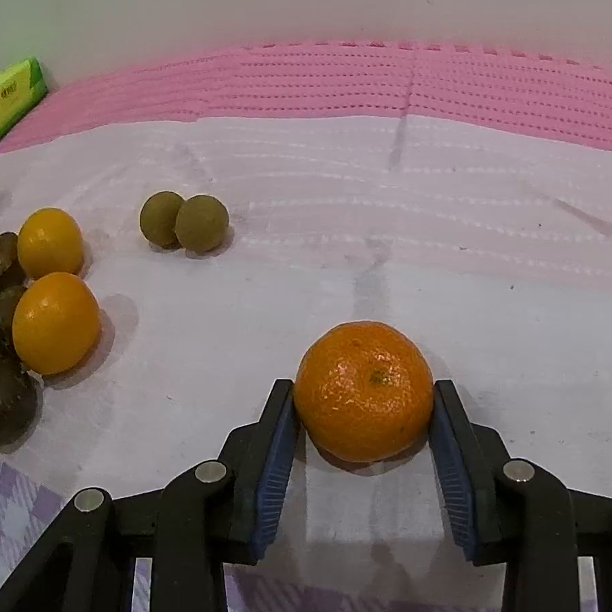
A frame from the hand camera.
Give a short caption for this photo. Gripper around an orange fruit
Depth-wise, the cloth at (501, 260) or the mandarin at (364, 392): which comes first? The mandarin.
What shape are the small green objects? Round, like balls
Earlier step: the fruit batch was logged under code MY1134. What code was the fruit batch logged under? The fruit batch was logged under code MY1134.
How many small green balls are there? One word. Two
